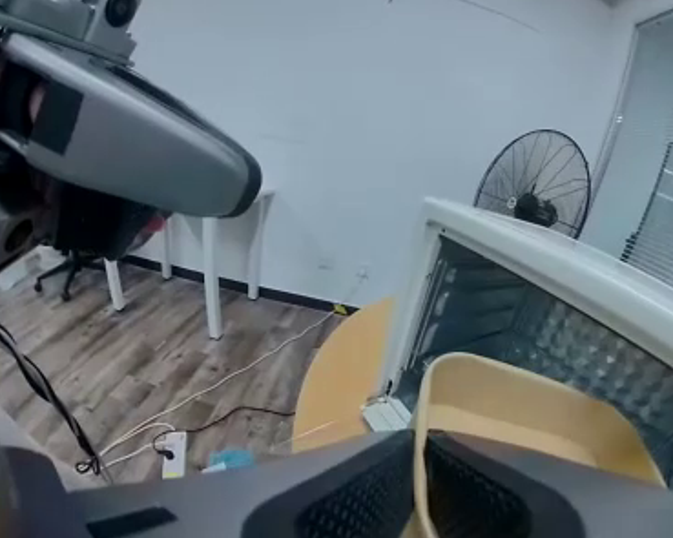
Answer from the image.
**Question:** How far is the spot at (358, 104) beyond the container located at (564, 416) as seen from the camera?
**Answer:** 55.9 inches

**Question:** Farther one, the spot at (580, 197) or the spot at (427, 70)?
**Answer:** the spot at (427, 70)

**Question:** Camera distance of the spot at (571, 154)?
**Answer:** 36.9 inches

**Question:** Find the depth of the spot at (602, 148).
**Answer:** 39.3 inches

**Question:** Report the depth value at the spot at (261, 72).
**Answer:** 62.5 inches

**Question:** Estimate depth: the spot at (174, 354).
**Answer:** 55.2 inches

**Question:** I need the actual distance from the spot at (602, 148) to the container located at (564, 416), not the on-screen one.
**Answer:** 68.6 inches

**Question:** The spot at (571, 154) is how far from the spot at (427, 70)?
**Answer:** 37.3 inches

